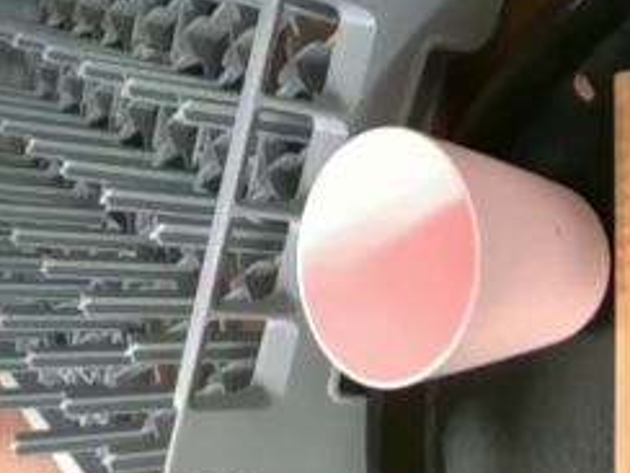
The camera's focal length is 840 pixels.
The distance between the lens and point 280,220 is 314 mm.
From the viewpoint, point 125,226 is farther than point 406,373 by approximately 296 mm.
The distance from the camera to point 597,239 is 282 mm.
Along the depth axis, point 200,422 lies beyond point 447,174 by 52 mm.
